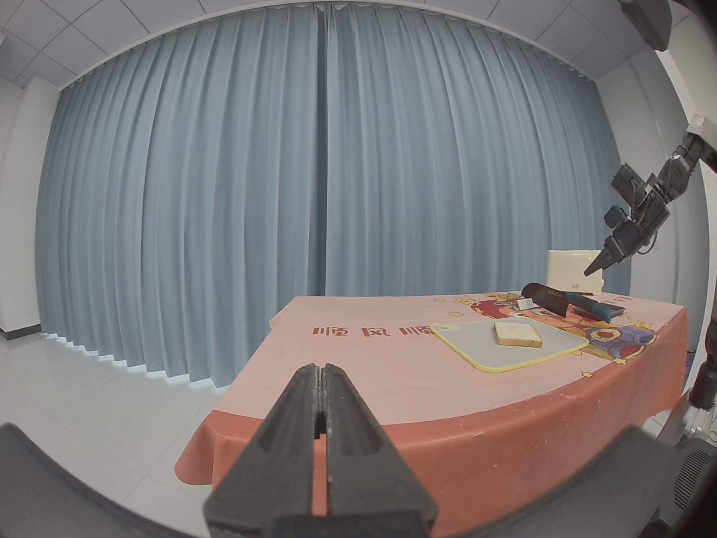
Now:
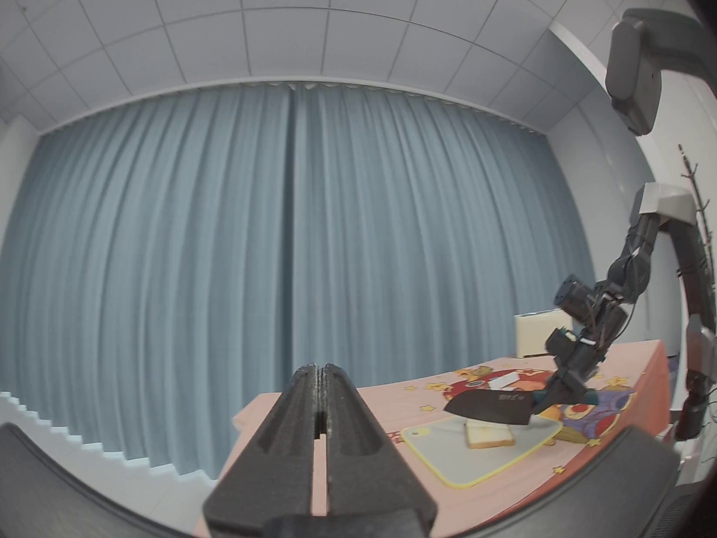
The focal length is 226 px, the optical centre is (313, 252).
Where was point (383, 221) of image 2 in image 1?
[420, 143]
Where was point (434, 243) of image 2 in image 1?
[471, 171]
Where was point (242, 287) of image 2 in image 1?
[277, 206]
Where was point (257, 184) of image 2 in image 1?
[289, 105]
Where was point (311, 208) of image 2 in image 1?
[345, 128]
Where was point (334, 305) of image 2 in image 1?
[367, 224]
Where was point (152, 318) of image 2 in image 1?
[190, 241]
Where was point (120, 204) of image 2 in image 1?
[151, 137]
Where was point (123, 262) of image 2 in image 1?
[160, 191]
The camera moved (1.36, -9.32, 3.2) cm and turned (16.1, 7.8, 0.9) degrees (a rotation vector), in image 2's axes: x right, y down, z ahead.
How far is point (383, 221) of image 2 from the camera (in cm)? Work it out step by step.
Match in image 1: (420, 143)
Lens distortion: too large to triangulate
Estimated depth ~ 131.3 cm
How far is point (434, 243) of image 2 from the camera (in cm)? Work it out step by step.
Match in image 1: (471, 171)
Lens distortion: too large to triangulate
Estimated depth ~ 129.9 cm
